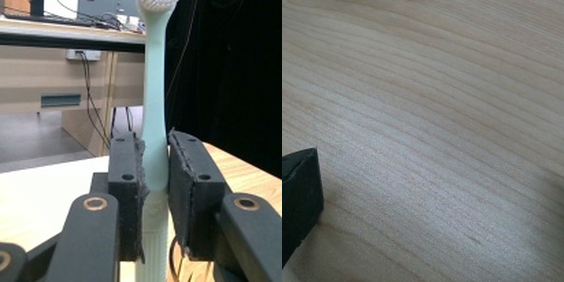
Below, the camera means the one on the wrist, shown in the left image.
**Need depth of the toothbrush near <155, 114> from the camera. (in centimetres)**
11.3 cm.

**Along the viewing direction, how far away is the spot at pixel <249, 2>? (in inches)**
51.1 in.

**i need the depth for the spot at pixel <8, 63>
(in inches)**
50.6 in.

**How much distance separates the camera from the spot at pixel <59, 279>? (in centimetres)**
4.9 cm.

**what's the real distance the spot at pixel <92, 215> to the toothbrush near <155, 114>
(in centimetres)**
5.7 cm.

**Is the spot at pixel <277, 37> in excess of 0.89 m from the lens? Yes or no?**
Yes.

